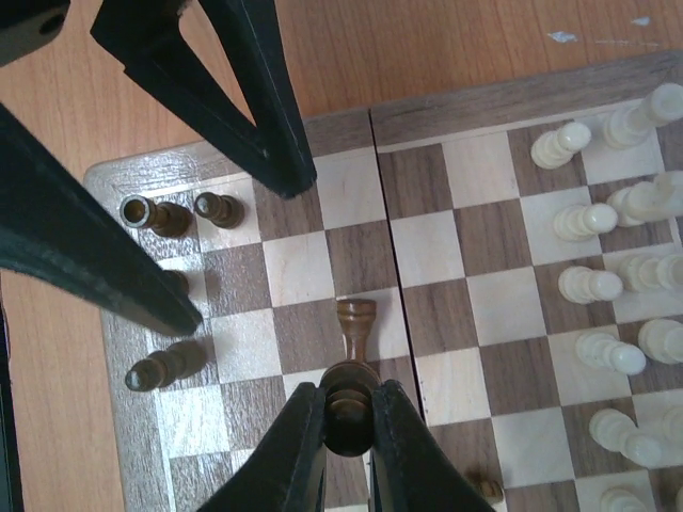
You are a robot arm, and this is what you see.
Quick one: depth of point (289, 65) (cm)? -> 22.3 cm
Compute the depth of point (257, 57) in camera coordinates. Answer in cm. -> 10.0 cm
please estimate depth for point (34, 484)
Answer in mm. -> 223 mm
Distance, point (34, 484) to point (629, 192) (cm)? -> 32.3 cm
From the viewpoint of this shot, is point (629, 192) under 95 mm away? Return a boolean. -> False
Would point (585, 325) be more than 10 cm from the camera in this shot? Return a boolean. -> True
